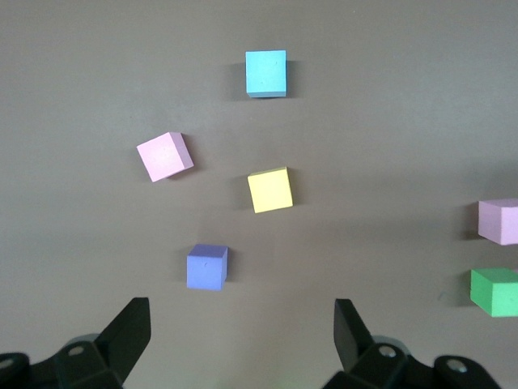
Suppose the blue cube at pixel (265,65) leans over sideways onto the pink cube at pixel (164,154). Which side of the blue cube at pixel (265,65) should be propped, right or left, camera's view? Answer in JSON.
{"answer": "left"}

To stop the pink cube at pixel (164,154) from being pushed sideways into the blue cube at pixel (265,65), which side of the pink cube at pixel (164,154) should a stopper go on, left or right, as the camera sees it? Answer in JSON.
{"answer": "right"}

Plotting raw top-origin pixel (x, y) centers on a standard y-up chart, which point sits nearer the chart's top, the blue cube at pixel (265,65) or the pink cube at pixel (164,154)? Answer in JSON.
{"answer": "the pink cube"}

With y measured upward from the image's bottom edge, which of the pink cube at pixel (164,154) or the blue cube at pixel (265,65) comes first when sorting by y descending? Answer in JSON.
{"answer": "the blue cube"}

